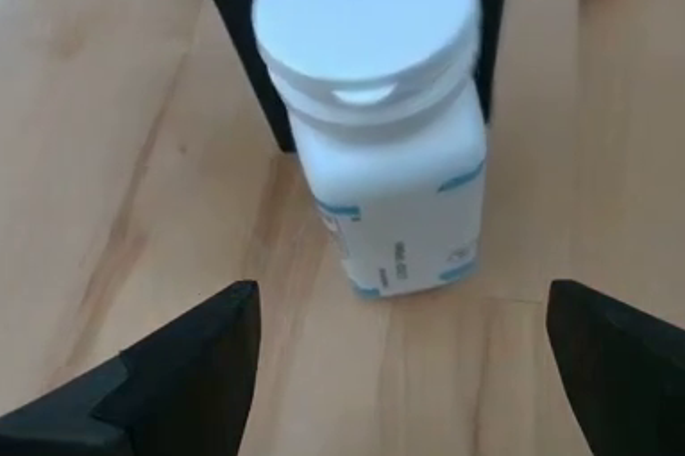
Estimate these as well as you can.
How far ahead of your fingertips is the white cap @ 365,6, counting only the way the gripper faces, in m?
0.007 metres
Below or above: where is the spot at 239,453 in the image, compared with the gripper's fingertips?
below
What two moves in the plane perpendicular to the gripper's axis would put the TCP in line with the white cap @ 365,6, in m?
left by 0.007 metres; up by 0.054 metres
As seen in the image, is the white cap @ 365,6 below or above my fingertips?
above
